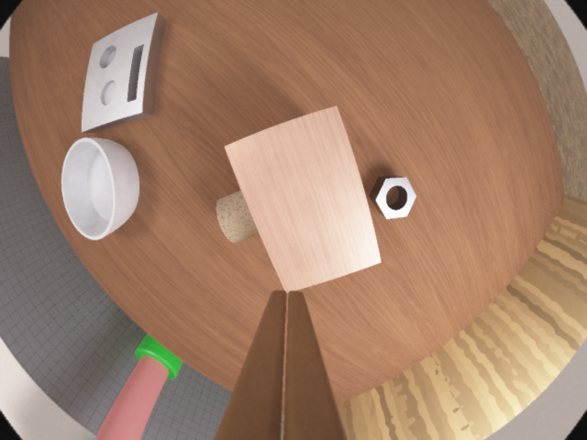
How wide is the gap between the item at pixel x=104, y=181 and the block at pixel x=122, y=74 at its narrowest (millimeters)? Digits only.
16

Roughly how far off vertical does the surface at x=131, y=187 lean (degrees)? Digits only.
9

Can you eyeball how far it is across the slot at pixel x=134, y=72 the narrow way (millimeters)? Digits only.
15

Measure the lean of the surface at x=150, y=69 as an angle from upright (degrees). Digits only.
1

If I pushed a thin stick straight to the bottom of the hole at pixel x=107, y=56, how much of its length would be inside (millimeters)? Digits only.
13

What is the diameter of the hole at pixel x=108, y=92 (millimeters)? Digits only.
30

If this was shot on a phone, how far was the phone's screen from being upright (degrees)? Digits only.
73

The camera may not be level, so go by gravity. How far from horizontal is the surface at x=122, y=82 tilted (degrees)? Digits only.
0

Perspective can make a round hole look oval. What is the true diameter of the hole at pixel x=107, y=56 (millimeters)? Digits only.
31

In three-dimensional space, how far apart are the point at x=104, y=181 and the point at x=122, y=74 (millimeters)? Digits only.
133

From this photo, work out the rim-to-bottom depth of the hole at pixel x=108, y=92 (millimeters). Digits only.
7

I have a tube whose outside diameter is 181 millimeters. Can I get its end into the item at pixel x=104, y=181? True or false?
false

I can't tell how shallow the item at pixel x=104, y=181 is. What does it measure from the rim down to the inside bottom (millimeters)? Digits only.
42

